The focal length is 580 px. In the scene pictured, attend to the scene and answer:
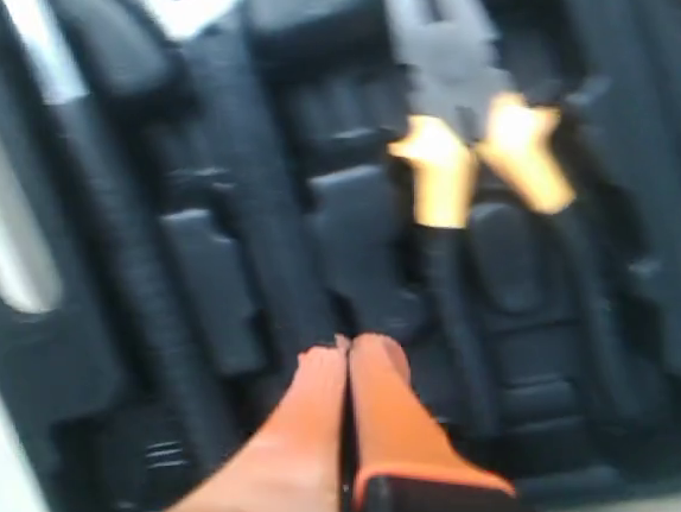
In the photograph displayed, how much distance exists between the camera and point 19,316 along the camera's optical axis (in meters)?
0.181

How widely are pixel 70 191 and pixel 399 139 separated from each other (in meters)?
0.094

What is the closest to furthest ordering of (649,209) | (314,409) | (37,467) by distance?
(314,409) < (649,209) < (37,467)

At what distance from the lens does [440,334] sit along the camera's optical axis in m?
0.170

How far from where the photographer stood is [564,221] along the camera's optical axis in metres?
0.157

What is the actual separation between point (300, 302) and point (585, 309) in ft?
0.261

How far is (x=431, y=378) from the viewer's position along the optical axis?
0.175 metres

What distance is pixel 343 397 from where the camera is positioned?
95 mm

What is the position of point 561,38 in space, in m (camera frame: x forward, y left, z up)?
(0.148, -0.057, 0.056)

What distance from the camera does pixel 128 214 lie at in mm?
169

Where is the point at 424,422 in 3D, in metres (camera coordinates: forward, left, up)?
(0.086, -0.012, -0.024)

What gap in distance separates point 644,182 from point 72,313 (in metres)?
0.161

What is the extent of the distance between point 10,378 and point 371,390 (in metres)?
0.139

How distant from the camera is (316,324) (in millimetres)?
167

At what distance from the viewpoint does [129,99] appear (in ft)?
0.536

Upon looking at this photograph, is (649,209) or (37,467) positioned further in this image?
(37,467)

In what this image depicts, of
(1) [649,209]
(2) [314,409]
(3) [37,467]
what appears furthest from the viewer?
(3) [37,467]

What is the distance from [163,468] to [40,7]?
0.144 meters

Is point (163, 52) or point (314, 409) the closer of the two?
point (314, 409)

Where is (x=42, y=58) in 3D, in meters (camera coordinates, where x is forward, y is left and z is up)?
(0.157, 0.080, 0.053)

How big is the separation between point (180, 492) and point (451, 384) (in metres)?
0.097

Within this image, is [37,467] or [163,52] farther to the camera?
[37,467]

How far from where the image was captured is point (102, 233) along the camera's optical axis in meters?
0.170
